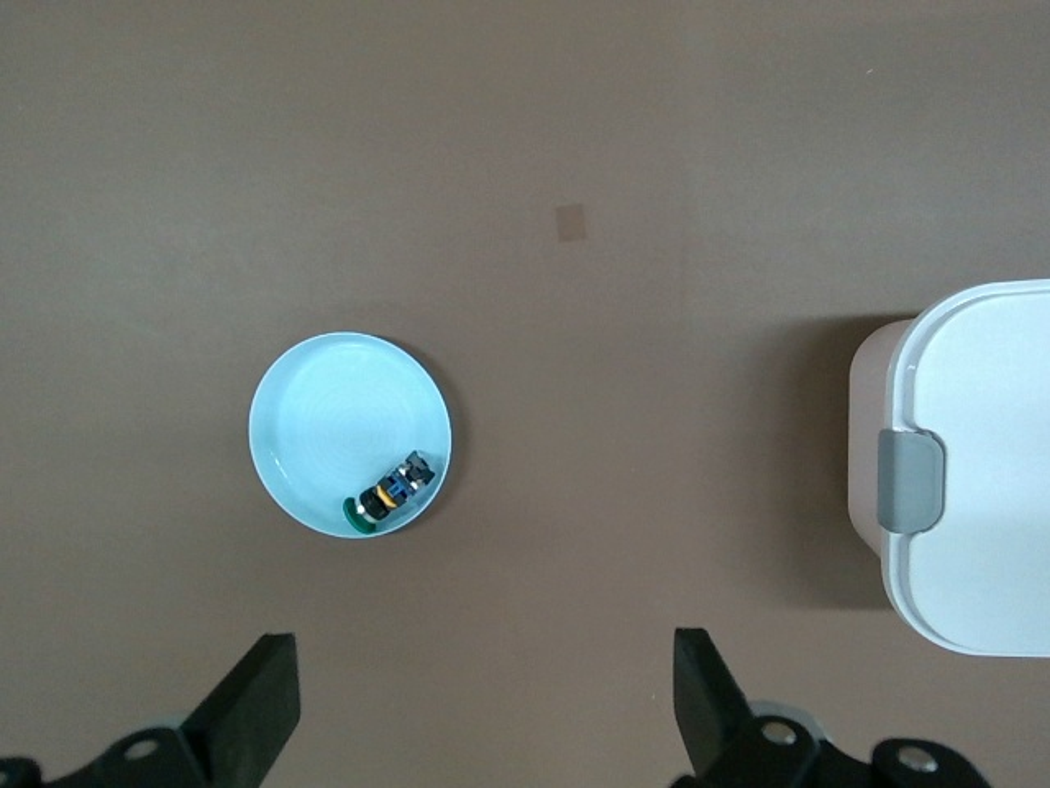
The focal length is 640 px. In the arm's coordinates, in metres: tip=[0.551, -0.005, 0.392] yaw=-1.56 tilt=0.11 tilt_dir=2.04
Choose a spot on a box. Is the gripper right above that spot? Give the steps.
Box: at (976, 468)
Spot straight below the gripper: (562, 410)
Error right in the picture ≈ 0.258 m
Error up in the picture ≈ -0.014 m
Picture right, in the arm's axes = (cos(yaw), sin(yaw)) = (cos(-1.56), sin(-1.56)) = (0.011, -1.000)
Picture up, in the arm's axes = (-sin(yaw), cos(yaw)) = (1.000, 0.011)
Move = error right * picture right + error up * picture up = 0.258 * (0.011, -1.000) + (-0.014) * (1.000, 0.011) = (-0.011, -0.258) m
Target = tip + move = (0.551, -0.005) + (-0.011, -0.258) = (0.540, -0.263) m
Distance to move = sqrt((-0.011)^2 + (-0.258)^2) = 0.258 m
Lined up (within 0.02 m)? 0.258 >= 0.02, so no
